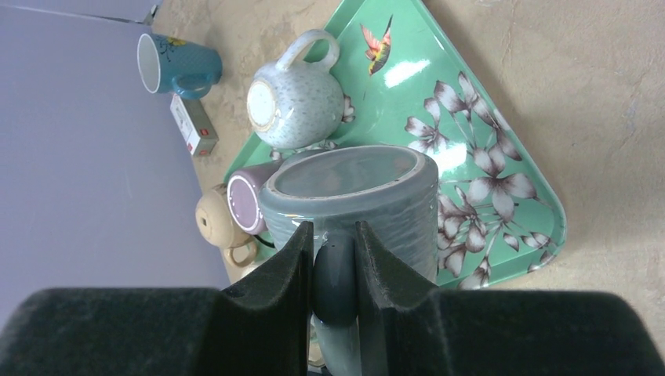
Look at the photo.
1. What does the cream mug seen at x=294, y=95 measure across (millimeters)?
About 98 millimetres.
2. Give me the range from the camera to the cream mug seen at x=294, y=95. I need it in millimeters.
About 331 millimetres.
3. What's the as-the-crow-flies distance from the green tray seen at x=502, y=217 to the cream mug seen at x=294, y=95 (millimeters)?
About 221 millimetres.
